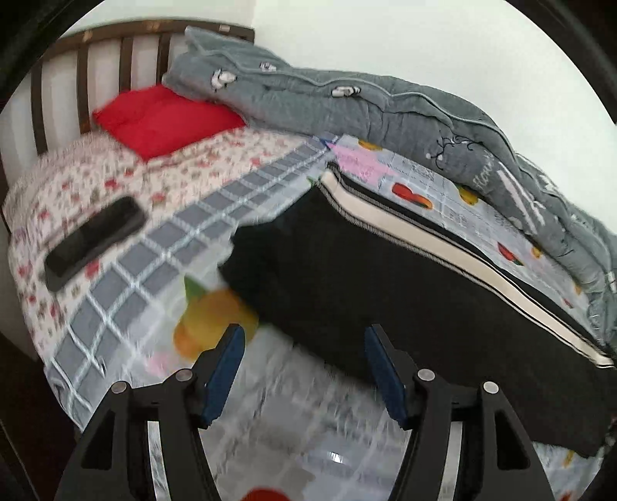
Input: Where along the depth axis is the surface at 450,325, counting from the camera (inches)? Roughly is fine.
Output: 7 in.
Input: Which one is less deep in the scene, the surface at 363,108 or the surface at 149,392?
Output: The surface at 149,392.
Input: I need to know which of the surface at 433,162 and the surface at 311,283 is farther from the camera.
Output: The surface at 433,162.
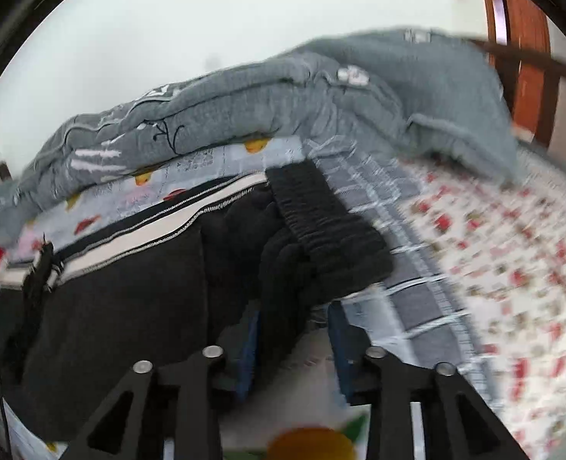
Input: Where along the depth axis is the surface at 444,91, counting from the camera (inches)? Roughly is fine.
Output: 11 in.
Input: Which one is less deep in the scene, the surface at 411,167 or the surface at 257,406?
Output: The surface at 257,406.
Input: I need to know which of the surface at 426,242 and the surface at 197,84 is farther from the camera.
Output: The surface at 197,84.
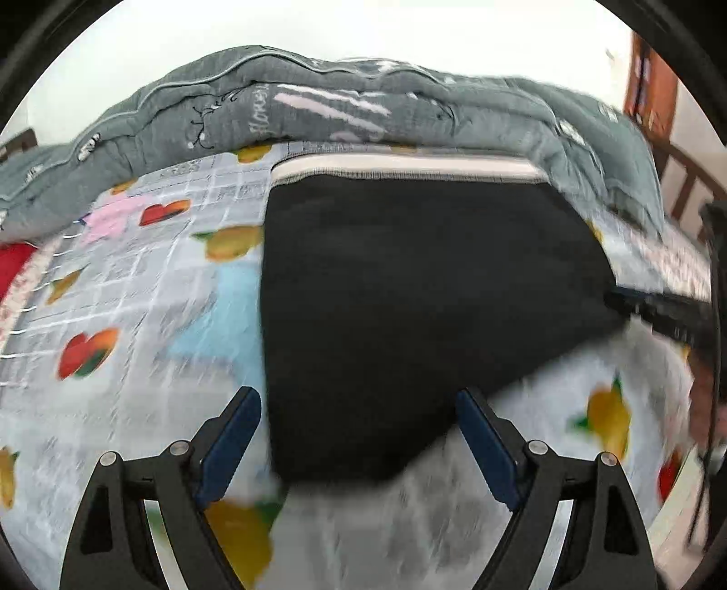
Input: Where along the depth axis is the surface at 295,329, counting from the camera (inches)? Roughly is fine.
Output: 6 in.
Input: Which one is less deep in the scene, the surface at 471,336 or the surface at 430,420?
Output: The surface at 430,420.
Input: I need to know which of the surface at 536,112 and the surface at 555,377 is farther from the camera.
Output: The surface at 536,112.
